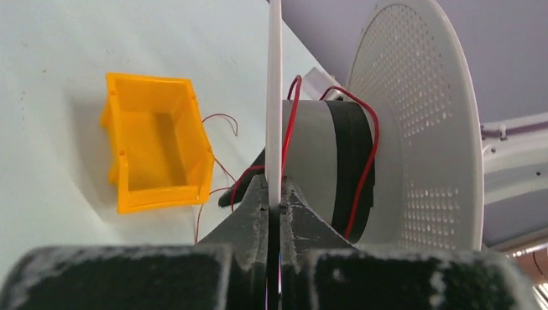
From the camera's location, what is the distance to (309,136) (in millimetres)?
168

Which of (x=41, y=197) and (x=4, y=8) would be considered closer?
(x=41, y=197)

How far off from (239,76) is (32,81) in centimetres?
35.0

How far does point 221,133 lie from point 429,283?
0.60 m

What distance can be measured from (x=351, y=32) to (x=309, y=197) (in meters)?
0.80

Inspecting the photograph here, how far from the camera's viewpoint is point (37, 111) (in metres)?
0.48

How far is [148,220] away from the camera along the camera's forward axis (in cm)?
48.3

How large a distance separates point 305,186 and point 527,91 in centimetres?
73.2

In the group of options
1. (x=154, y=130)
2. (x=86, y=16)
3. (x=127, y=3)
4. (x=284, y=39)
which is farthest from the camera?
(x=284, y=39)

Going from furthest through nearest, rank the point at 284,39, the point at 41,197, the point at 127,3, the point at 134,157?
the point at 284,39 → the point at 127,3 → the point at 134,157 → the point at 41,197

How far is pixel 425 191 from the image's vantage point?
13.6cm

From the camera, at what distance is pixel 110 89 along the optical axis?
461mm

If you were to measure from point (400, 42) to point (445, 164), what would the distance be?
6.6 cm

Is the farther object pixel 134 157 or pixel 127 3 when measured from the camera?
pixel 127 3

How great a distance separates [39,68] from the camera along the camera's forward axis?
1.673 ft

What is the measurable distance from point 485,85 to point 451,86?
732 mm

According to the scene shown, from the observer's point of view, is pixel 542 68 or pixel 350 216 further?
pixel 542 68

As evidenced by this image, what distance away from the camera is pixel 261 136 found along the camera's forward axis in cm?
66.6

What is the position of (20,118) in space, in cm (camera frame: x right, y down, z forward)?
(-32.6, -4.7, 46.4)

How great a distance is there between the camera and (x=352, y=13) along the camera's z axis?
85.1 cm

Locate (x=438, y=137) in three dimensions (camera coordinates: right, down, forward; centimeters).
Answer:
(5.9, -0.6, 12.7)

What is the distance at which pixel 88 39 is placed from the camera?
0.58m

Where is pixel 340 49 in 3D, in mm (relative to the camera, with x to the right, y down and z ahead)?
(170, -270, 906)
